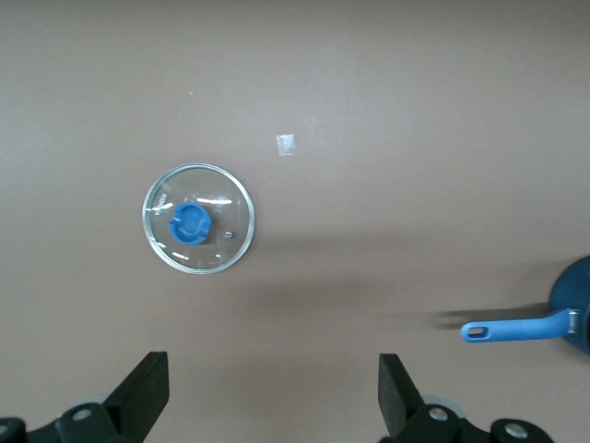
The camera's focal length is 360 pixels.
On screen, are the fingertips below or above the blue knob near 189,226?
Below
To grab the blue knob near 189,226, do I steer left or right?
Left
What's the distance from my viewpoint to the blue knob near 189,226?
51.1 centimetres
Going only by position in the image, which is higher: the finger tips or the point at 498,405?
The finger tips
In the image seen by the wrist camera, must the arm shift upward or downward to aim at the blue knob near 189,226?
Up
